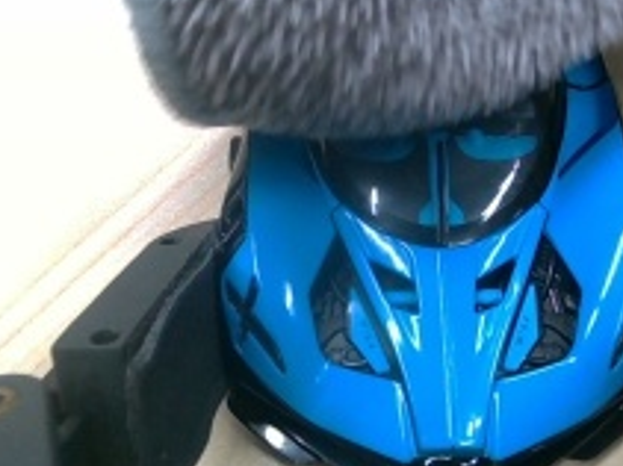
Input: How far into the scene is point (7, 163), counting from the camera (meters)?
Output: 0.14 m
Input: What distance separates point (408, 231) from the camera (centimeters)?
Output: 8 cm
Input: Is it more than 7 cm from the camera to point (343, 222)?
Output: Yes
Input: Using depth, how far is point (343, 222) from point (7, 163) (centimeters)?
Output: 9 cm
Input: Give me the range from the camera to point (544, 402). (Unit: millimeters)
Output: 76 mm
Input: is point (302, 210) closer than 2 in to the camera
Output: No
